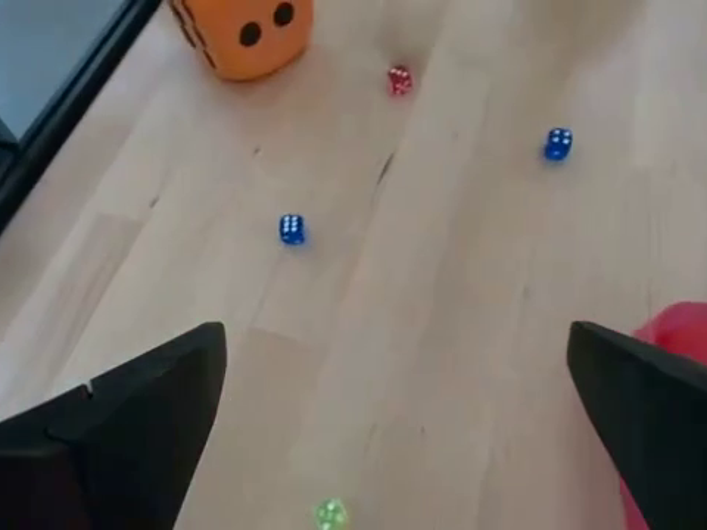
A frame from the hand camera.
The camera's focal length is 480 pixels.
Q1. If x-coordinates increased from the right edge toward the left edge, would the small blue die at 290,223 have a lower x-coordinate than the red die at 398,74? Return JSON.
A1. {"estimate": "no"}

Q2. Listing the red die at 398,74 and the small blue die at 290,223 by position from left to right, someone accidentally reversed the order. Which ended up first, the red die at 398,74 or the small blue die at 290,223? Return JSON.
A2. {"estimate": "the red die"}

